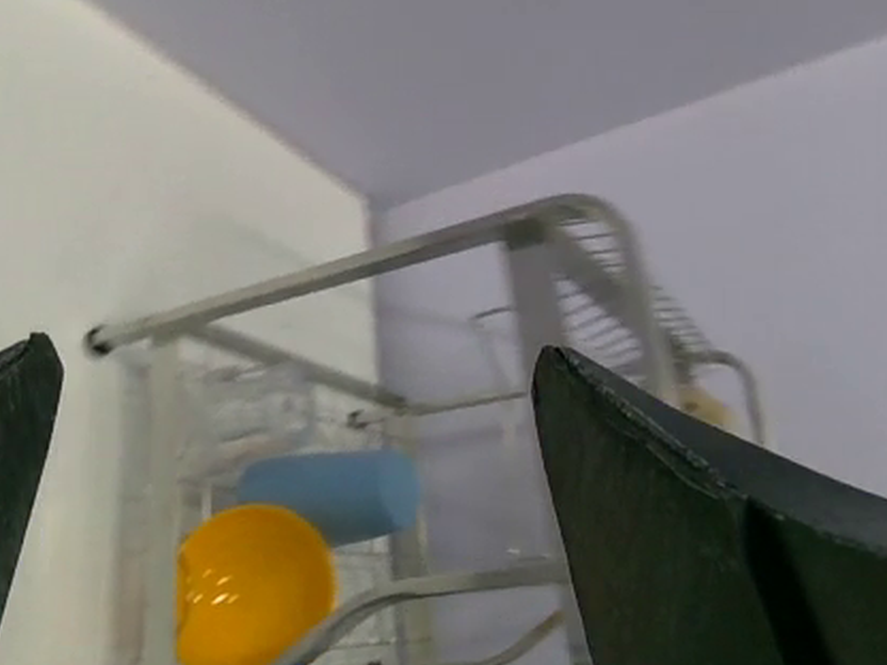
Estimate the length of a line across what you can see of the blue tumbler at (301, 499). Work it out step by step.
True size ≈ 14.1 cm
Edges: (239, 502), (418, 495)
Apparent size = √((418 - 239)² + (502 - 495)²) = 179 px
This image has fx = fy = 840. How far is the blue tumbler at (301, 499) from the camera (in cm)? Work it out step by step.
Depth = focal length × true size / apparent size = 840 × 14.1 / 179 = 66.2 cm
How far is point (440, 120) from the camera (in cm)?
97.5
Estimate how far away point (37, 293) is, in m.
0.62
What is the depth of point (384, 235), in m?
1.13
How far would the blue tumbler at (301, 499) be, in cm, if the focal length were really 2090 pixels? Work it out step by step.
Depth = focal length × true size / apparent size = 2090 × 14.1 / 179 = 164.6 cm
